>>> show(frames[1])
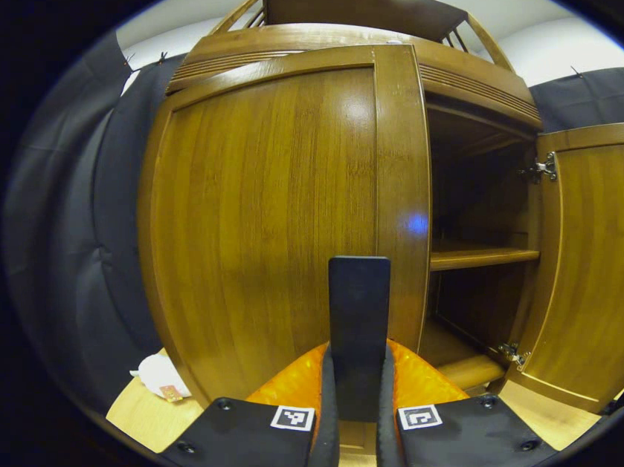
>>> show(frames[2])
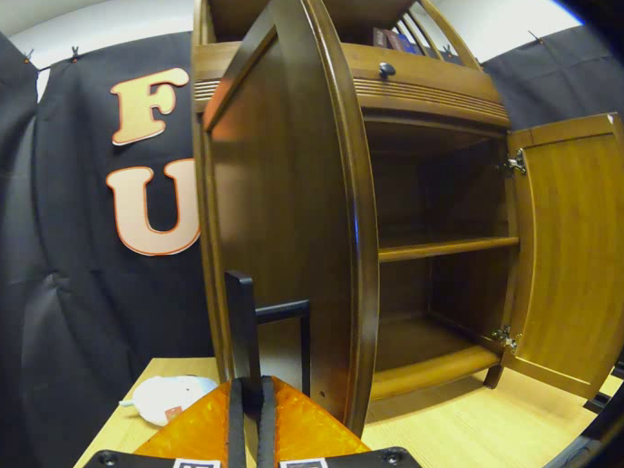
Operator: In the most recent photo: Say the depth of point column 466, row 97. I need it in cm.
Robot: The depth is 40.4 cm.
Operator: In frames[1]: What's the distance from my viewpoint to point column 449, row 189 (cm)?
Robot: Point column 449, row 189 sits about 50.4 cm away.
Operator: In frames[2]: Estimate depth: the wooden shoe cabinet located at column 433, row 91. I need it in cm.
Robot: The depth is 38.9 cm.
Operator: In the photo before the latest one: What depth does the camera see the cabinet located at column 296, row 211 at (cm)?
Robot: 18.0 cm or so.
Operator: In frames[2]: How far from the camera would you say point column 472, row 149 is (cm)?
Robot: It's 54.1 cm away.
